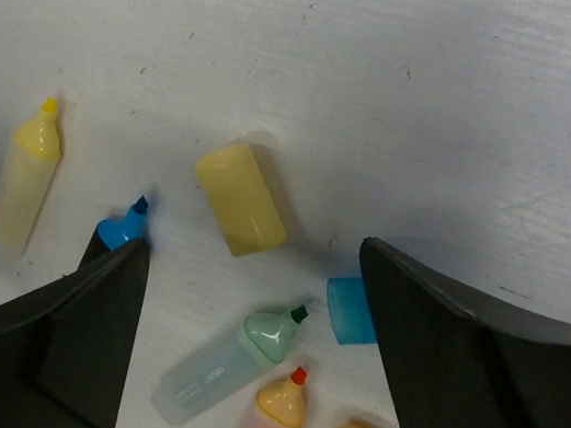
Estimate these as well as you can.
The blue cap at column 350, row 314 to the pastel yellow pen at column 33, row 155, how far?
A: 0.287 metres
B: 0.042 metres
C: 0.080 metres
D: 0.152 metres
D
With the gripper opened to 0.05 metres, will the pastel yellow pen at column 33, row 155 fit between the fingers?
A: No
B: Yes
B
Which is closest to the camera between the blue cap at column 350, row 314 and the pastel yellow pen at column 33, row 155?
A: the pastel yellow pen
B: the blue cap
B
